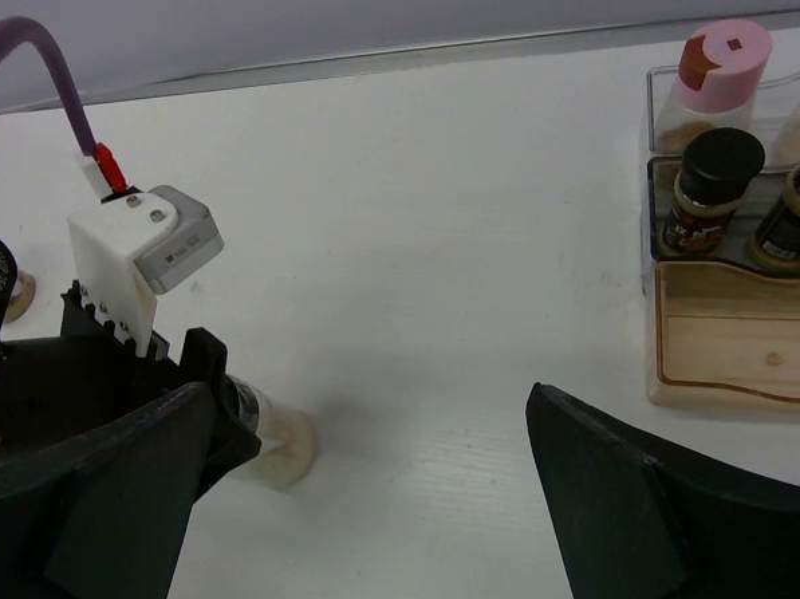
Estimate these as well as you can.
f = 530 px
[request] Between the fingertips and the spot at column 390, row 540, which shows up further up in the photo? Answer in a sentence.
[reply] In the photo, the fingertips appear further up.
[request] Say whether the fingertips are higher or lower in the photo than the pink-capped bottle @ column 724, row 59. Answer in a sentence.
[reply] The fingertips are lower in the photo.
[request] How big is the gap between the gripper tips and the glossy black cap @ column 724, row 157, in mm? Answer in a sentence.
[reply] The distance from the fingertips to the glossy black cap @ column 724, row 157 is 277 mm.
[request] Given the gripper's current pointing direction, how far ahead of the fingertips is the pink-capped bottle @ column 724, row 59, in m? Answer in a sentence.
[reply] The remaining forward travel before the fingers are even with the pink-capped bottle @ column 724, row 59 is 0.245 m.
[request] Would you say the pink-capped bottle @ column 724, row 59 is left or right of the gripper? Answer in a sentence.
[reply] For alignment with the pink-capped bottle @ column 724, row 59, the direction of travel is right.
